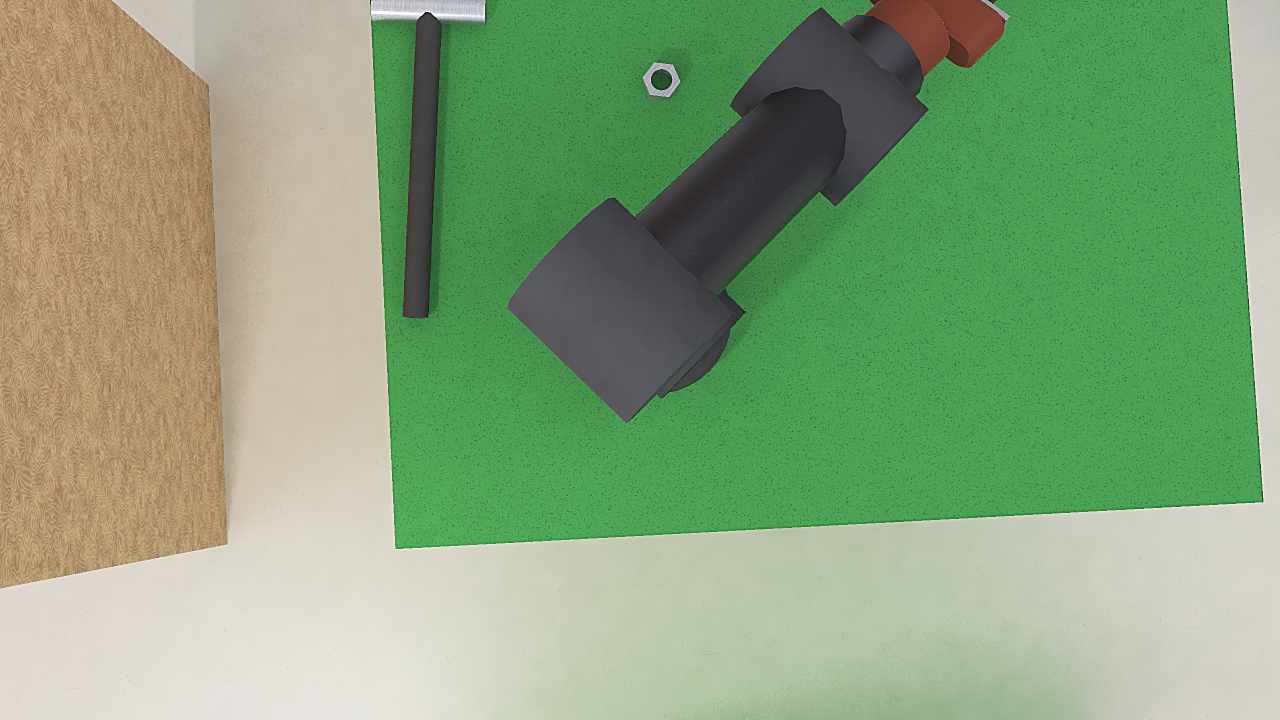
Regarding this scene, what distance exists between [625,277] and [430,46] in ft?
1.97

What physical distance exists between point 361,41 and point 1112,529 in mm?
1234

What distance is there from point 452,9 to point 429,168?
15.6 centimetres

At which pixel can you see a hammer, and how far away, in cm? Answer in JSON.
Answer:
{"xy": [424, 128], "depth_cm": 177.0}

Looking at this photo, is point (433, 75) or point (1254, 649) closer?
point (433, 75)

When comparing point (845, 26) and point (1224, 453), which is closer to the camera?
point (845, 26)

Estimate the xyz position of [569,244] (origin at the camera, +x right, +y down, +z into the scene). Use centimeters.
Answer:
(-4.8, -7.9, 126.3)

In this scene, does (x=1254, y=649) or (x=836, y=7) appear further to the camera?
(x=1254, y=649)

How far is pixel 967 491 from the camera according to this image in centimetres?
177.5

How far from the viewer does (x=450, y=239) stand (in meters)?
1.79

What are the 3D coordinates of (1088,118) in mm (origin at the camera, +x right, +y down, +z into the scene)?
(438, -236, 1796)

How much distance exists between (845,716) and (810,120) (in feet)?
4.19

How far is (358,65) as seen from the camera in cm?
255.2

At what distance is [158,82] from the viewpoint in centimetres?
227.4

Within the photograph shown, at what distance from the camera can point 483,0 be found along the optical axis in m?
1.78

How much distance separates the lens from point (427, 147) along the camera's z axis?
5.806 ft

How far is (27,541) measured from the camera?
1700 mm

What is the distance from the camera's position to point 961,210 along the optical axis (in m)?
1.79
